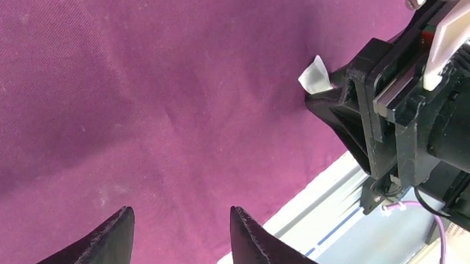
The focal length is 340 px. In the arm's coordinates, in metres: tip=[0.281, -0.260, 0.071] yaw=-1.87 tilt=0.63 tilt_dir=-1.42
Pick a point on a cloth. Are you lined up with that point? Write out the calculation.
Cloth: at (99, 79)
Going straight down, the gripper lands at: (130, 152)
Offset right in the image: about -0.011 m
Offset up in the image: about 0.045 m
Image right, in the arm's axes = (cos(yaw), sin(yaw)) = (cos(-1.87), sin(-1.87)) = (-0.295, -0.956)
Image up, in the arm's axes = (-sin(yaw), cos(yaw)) = (0.956, -0.295)
Move = offset right * image right + offset up * image up = -0.011 * (-0.295, -0.956) + 0.045 * (0.956, -0.295) = (0.046, -0.003) m
Target = tip + move = (0.281, -0.260) + (0.046, -0.003) = (0.327, -0.263) m
Length of the move = sqrt(0.046^2 + (-0.003)^2) = 0.046 m
Lined up (within 0.02 m)? 0.046 >= 0.02, so no
